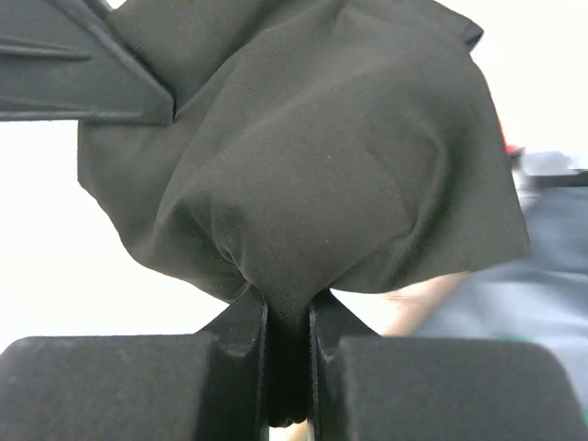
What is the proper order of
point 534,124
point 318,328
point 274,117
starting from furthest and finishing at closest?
point 534,124 → point 274,117 → point 318,328

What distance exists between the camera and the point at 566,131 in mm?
363

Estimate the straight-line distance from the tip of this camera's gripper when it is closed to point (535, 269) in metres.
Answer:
0.279

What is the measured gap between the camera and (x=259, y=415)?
2.50 inches

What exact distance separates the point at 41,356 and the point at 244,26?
143 mm

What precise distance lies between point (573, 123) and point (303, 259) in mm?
384

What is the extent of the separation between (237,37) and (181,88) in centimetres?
3.0

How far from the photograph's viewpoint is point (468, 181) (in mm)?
121

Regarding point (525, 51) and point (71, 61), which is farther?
point (525, 51)

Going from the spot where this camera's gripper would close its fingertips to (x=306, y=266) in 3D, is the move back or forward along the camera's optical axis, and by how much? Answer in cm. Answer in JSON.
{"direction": "back", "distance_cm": 4.9}

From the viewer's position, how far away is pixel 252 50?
5.35 inches

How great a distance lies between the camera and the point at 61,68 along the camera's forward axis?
12.7 centimetres

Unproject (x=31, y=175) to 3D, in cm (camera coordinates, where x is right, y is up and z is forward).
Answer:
(-32.6, 6.0, 44.3)

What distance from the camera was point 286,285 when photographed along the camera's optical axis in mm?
98

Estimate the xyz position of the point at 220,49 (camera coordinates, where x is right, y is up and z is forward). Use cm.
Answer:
(-2.9, 6.8, 13.9)

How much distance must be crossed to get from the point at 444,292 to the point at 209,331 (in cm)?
30.0

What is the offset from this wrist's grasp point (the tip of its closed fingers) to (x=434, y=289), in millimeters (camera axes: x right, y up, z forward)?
(132, -42, 186)

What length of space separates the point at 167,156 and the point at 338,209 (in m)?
0.081

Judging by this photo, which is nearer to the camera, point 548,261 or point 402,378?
point 402,378

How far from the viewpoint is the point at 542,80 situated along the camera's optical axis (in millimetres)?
343

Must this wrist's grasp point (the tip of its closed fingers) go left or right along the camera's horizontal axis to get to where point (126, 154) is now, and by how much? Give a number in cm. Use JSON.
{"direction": "left", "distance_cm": 7.1}

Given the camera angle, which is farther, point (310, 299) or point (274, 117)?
point (274, 117)

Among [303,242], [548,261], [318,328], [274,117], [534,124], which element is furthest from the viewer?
[534,124]

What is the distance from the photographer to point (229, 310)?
95mm

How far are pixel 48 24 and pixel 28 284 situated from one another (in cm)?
38.8

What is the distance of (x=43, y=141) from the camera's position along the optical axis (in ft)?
1.488

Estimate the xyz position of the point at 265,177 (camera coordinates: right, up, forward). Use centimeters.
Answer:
(-0.9, 1.4, 10.9)
